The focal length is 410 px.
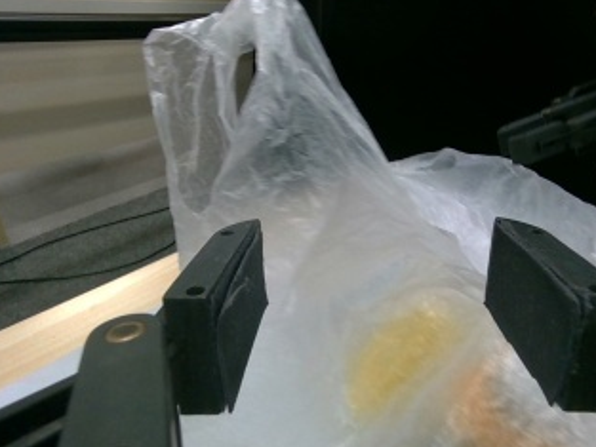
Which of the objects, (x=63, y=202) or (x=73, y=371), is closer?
(x=73, y=371)

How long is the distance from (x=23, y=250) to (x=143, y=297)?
1246 millimetres

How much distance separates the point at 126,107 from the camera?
1.518 metres

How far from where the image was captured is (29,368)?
320mm

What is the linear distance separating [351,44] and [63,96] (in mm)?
921

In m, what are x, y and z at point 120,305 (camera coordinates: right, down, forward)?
(-0.155, 0.072, 0.381)

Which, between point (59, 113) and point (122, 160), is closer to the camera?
point (59, 113)

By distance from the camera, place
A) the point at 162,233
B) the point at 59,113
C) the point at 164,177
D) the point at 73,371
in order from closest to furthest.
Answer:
the point at 73,371, the point at 59,113, the point at 162,233, the point at 164,177

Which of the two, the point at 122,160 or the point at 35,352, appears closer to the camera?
the point at 35,352

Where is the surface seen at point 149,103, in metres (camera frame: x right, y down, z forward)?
(-0.545, -0.444, 1.583)

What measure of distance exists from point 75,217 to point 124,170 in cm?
37.7

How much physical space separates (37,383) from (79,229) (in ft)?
4.445

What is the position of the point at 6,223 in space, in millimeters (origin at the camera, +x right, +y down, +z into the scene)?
(-976, 0, 1484)

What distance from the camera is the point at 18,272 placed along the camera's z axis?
131.8cm

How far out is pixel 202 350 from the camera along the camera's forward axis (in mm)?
69

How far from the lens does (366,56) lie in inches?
52.31

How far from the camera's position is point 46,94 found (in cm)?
130.2

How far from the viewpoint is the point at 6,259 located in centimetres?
135.5

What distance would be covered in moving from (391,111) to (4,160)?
1173 mm

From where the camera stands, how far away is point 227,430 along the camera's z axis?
26.6 cm

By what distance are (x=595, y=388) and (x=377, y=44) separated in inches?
53.60

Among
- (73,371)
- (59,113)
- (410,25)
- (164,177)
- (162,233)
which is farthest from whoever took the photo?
(164,177)

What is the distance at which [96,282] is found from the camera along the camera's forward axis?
4.353 feet
